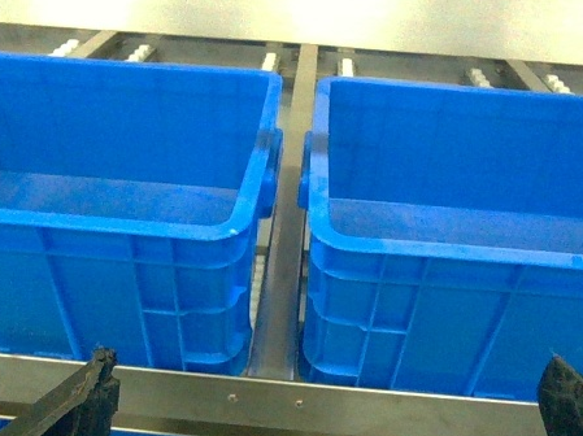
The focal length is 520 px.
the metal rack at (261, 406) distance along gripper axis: 0.25 m
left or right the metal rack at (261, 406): left
